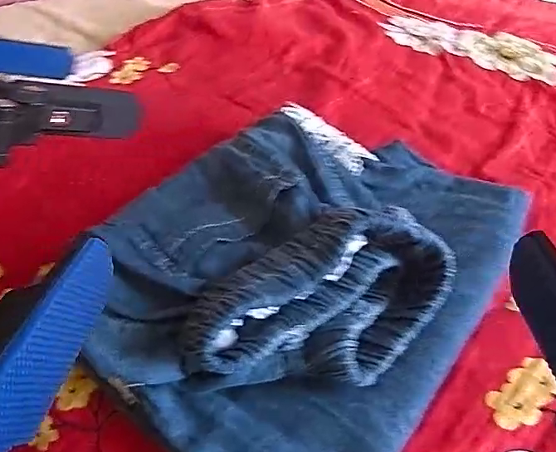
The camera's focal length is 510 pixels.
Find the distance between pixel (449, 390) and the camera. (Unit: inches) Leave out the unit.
8.7
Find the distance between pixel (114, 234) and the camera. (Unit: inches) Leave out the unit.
9.9
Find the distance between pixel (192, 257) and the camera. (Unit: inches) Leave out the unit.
9.4
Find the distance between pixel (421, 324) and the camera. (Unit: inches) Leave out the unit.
8.5
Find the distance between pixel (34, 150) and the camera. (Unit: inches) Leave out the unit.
14.2
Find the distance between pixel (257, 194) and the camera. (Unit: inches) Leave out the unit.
10.5
